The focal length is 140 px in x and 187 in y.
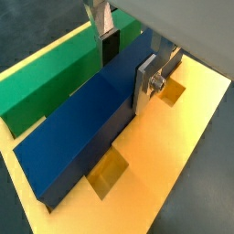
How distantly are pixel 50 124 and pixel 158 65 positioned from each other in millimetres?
86

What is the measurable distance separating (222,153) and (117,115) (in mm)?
160

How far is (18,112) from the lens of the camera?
0.134m

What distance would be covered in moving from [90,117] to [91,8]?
2.48 inches

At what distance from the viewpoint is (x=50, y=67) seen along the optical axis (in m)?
0.154

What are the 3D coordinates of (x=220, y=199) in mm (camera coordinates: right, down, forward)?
(120, 68, 159)

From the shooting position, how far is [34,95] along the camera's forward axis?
0.454 ft

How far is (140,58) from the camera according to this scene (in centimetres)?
14.0

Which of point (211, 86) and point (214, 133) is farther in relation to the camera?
point (214, 133)

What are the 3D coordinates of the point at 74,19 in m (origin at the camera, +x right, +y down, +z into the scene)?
(-0.094, -0.175, 0.337)

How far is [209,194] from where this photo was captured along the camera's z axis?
16.2 centimetres

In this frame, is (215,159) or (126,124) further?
(215,159)

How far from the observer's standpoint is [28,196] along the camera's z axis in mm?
116

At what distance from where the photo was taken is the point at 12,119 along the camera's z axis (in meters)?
0.132

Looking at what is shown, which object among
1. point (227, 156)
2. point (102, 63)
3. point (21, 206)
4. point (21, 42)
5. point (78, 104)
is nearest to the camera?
point (78, 104)

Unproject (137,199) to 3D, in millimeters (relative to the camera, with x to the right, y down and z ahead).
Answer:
(18, 48, 111)

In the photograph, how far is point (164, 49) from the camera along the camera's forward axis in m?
0.101

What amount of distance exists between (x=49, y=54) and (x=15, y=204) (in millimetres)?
135

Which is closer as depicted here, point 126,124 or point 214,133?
point 126,124

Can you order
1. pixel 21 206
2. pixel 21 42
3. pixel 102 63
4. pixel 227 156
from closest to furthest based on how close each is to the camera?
1. pixel 102 63
2. pixel 21 206
3. pixel 227 156
4. pixel 21 42

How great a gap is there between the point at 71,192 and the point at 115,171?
50 mm

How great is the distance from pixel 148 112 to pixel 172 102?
0.058 meters

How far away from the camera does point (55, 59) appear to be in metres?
0.160
